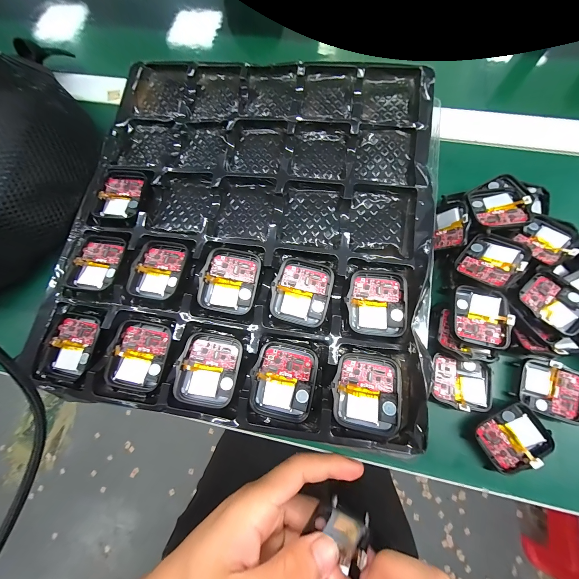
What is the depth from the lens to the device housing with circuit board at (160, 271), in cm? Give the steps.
Opposite edges: (166, 242), (150, 299)
Actual size across the line of sight ≈ 4.1 cm
Size in pixels = sqrt((166 - 150)^2 + (299 - 242)^2) = 59 px
Focal length ≈ 250 px
Distance from the camera = focal length * actual size / size in pixels = 250 * 4.1 / 59 = 17.4 cm
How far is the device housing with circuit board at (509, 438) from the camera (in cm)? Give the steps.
Opposite edges: (499, 411), (537, 469)
Actual size across the line of sight ≈ 4.8 cm
Size in pixels = sqrt((537 - 499)^2 + (469 - 411)^2) = 69 px
Distance from the camera = focal length * actual size / size in pixels = 250 * 4.8 / 69 = 17.4 cm
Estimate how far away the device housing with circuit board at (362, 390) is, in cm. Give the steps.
Opposite edges: (366, 355), (367, 432)
Actual size across the line of sight ≈ 4.5 cm
Size in pixels = sqrt((367 - 366)^2 + (432 - 355)^2) = 77 px
Distance from the camera = focal length * actual size / size in pixels = 250 * 4.5 / 77 = 14.6 cm
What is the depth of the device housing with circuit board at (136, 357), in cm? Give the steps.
Opposite edges: (152, 324), (134, 390)
Actual size across the line of sight ≈ 4.4 cm
Size in pixels = sqrt((152 - 134)^2 + (390 - 324)^2) = 68 px
Distance from the camera = focal length * actual size / size in pixels = 250 * 4.4 / 68 = 16.2 cm
